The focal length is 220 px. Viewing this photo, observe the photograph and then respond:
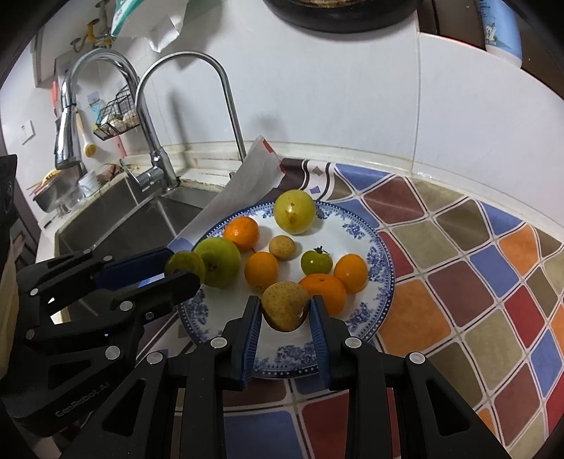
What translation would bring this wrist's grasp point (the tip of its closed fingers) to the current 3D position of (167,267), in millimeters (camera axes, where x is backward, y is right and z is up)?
(-3, -81, 20)

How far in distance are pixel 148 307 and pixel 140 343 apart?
135 millimetres

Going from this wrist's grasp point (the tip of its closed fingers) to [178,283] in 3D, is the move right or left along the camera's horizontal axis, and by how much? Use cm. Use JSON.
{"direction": "left", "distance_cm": 6.0}

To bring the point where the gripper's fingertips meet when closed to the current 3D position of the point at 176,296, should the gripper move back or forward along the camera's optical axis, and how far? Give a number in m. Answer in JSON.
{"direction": "back", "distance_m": 0.021}

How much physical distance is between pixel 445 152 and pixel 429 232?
0.111 metres

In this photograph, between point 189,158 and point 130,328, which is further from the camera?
point 189,158

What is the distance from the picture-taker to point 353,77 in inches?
8.32

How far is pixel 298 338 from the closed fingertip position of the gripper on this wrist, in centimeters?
5.0

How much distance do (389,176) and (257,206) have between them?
18.1 cm

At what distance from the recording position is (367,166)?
27.6 centimetres

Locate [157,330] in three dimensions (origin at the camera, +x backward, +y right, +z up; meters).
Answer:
(-0.181, -0.130, -0.088)

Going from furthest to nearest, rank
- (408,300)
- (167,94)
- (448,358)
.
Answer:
(167,94), (408,300), (448,358)

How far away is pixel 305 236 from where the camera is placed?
0.247 metres

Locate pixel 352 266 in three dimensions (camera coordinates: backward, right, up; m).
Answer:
(-0.179, 0.058, -0.019)

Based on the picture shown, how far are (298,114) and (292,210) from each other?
178mm

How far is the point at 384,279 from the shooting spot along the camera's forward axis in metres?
0.182

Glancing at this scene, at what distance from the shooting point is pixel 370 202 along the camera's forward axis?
0.283 meters

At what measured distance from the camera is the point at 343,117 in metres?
0.260

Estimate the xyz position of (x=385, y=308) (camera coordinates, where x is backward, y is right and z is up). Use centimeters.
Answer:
(-16.0, 8.3, -5.4)

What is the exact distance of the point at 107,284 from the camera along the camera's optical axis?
0.102 metres

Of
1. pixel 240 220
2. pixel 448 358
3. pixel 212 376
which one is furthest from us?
pixel 240 220

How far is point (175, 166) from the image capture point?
0.524 metres

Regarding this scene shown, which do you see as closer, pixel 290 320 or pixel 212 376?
pixel 212 376

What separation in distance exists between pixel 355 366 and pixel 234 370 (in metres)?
0.044

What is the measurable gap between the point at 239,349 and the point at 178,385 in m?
0.029

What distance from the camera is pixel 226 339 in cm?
8.0

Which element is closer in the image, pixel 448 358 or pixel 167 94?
pixel 448 358
